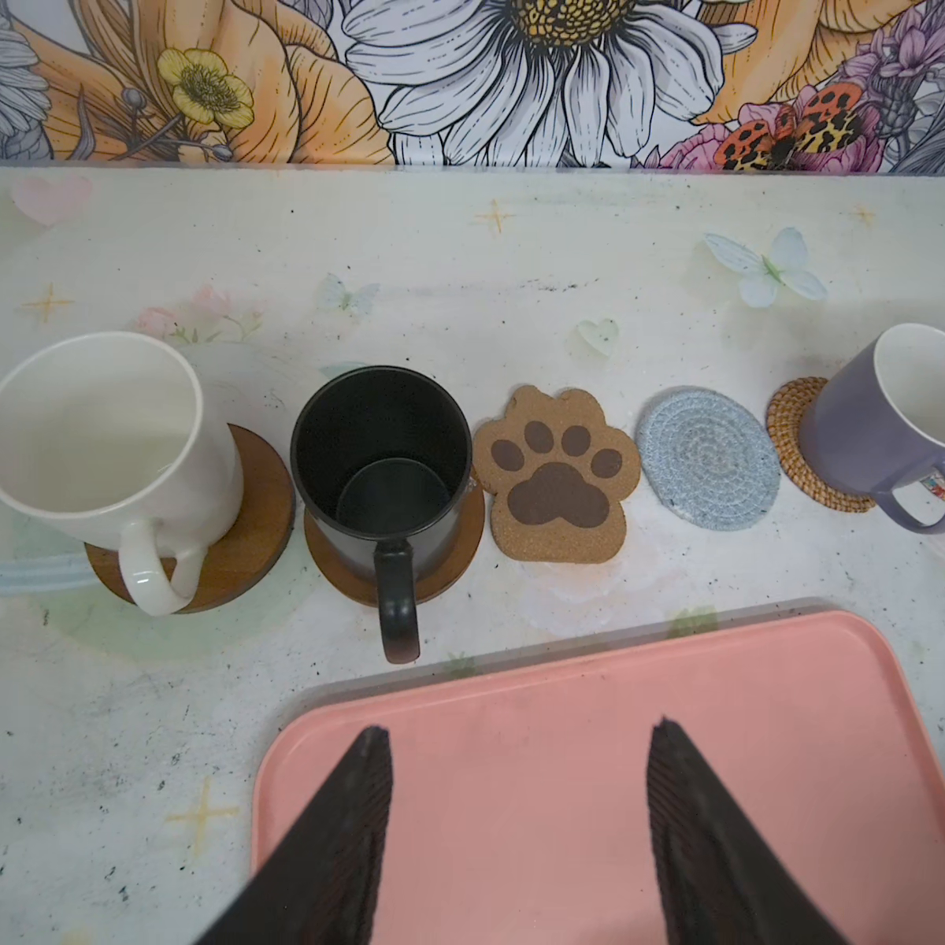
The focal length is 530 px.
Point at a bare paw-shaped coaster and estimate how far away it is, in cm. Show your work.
Pixel: (560, 467)
Edge pixels: (552, 561), (560, 395)
Size in pixels = √((560 - 552)² + (561 - 395)²) = 166 px
Physical size ≈ 11.3 cm
Depth = focal length × physical size / size in pixels = 530 × 11.3 / 166 = 36.1 cm
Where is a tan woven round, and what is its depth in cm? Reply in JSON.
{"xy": [796, 395], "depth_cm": 42.2}
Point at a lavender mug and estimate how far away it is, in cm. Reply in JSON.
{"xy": [906, 385], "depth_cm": 37.9}
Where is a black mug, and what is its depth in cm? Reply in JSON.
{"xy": [381, 444], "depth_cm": 31.1}
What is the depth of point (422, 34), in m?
0.394
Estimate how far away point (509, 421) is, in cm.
36.9
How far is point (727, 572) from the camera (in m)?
0.357
